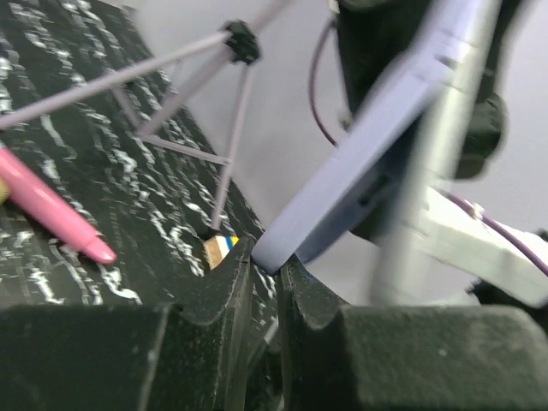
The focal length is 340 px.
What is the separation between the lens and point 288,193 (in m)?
0.756

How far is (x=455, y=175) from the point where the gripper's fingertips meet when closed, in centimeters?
22.3

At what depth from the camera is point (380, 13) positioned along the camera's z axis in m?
0.171

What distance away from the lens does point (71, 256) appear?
388 mm

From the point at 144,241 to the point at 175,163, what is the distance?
0.196 m

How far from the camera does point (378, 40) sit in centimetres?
18.0

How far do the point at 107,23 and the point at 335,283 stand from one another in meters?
0.745

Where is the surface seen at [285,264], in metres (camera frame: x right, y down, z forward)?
(0.006, 0.019, 0.113)

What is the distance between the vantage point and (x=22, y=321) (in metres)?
0.033

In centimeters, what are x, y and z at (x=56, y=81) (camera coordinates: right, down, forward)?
(-31.5, -18.9, 49.5)

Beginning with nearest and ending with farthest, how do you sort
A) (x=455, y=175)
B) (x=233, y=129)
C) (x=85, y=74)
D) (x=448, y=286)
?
(x=455, y=175) → (x=233, y=129) → (x=85, y=74) → (x=448, y=286)

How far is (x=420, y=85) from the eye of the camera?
10.2cm

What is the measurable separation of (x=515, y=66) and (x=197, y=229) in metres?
0.596

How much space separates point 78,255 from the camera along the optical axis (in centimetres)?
39.5

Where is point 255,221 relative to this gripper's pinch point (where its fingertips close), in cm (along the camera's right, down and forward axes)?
(-2.6, 1.1, 61.2)

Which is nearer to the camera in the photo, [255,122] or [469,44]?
[469,44]

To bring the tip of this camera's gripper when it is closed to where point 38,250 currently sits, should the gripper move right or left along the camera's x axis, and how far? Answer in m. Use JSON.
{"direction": "left", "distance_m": 0.249}

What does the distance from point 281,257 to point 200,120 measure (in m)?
0.711

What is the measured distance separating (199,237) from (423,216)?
50.9cm

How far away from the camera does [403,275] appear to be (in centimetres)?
10.2

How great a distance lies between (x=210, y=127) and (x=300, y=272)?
2.363 feet

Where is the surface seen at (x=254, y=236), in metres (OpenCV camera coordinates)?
(-0.028, 0.061, 0.725)

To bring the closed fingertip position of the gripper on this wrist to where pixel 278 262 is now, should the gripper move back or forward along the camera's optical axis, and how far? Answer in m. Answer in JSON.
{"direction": "back", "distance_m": 0.032}

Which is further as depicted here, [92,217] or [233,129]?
[233,129]

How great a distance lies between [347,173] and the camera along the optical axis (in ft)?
0.366

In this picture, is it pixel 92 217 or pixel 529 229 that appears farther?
pixel 529 229

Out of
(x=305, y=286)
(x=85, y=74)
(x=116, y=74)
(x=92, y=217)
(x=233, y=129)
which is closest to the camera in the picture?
(x=305, y=286)
